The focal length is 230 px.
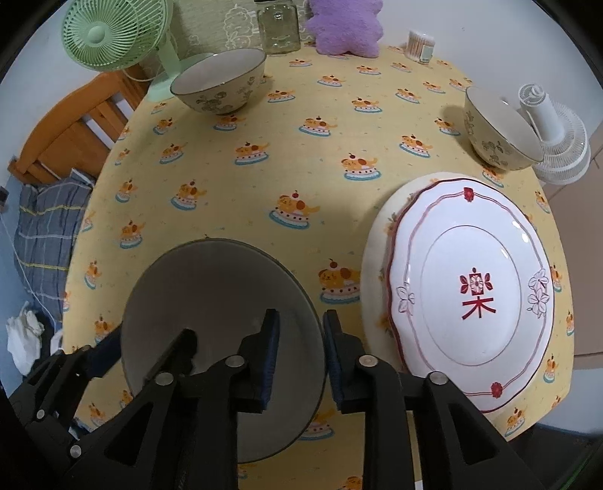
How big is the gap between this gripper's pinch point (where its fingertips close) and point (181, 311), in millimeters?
76

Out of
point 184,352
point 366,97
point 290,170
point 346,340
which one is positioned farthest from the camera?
point 366,97

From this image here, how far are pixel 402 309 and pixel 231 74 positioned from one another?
34.6 centimetres

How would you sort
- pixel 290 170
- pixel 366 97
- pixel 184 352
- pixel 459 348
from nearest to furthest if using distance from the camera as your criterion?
pixel 184 352 < pixel 459 348 < pixel 290 170 < pixel 366 97

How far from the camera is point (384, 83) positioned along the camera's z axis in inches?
10.39

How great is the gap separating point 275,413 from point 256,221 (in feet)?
0.508

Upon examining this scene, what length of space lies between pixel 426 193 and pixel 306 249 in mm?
105

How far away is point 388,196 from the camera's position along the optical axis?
20.2 centimetres

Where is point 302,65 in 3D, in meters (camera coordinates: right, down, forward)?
(0.005, -0.326, 0.292)

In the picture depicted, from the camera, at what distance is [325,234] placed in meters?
0.195

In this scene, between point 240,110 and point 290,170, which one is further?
point 240,110

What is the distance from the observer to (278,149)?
0.749 feet

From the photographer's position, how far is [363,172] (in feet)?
0.696

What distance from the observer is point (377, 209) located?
0.198m

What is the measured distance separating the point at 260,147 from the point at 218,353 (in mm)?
208

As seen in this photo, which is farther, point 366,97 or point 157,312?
point 366,97

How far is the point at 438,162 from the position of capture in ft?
0.694

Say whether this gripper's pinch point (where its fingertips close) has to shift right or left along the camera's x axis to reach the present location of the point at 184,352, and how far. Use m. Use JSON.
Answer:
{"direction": "left", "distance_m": 0.065}

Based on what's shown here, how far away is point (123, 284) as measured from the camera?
0.196m

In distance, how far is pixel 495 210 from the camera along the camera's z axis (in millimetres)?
143

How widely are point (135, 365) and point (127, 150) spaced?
331mm

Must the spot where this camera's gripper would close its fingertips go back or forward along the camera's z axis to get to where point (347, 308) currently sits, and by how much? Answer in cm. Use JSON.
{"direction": "forward", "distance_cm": 4.5}

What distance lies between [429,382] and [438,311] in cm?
9.8

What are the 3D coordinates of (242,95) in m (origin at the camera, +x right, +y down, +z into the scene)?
(-0.066, -0.190, 0.216)

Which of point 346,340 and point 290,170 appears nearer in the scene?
point 346,340

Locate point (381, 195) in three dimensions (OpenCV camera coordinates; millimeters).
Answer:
(76, -59, 203)

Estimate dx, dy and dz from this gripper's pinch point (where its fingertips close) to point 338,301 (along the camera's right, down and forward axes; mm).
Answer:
(29, -3, 48)
